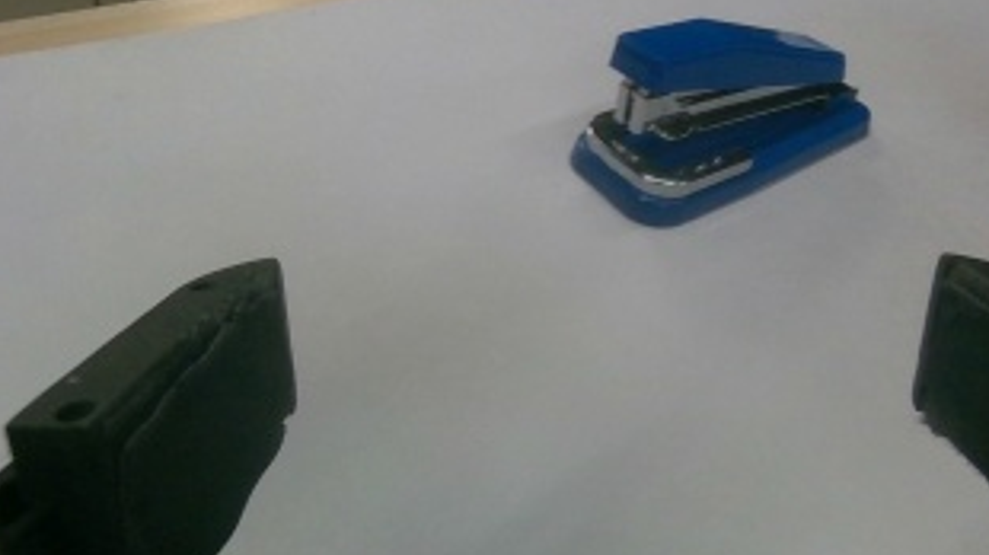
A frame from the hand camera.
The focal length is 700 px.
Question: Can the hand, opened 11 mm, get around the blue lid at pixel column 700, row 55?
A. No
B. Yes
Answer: A

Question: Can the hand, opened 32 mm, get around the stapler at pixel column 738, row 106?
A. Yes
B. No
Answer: B

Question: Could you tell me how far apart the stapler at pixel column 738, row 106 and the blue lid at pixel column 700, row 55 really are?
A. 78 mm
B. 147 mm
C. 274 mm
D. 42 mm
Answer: D

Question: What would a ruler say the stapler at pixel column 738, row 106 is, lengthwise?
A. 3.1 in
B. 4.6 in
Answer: B

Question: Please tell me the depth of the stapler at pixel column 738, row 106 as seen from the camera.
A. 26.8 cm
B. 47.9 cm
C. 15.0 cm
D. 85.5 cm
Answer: A

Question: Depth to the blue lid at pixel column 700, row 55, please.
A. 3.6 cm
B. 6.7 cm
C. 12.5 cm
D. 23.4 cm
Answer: D

